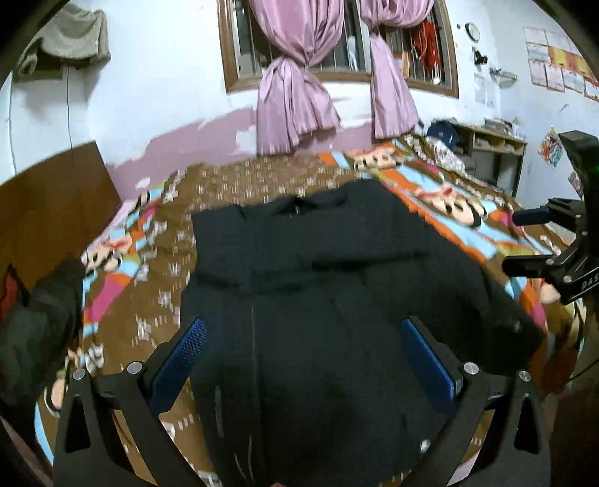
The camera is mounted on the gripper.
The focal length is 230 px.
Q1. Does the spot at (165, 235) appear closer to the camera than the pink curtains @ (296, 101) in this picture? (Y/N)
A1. Y

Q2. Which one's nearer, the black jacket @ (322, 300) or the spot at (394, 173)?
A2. black jacket @ (322, 300)

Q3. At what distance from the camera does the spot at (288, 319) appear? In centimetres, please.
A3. 28.1

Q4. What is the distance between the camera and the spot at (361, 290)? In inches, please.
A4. 12.8

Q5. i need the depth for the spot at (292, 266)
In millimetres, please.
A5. 347

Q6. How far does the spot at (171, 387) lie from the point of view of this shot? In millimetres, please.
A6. 67

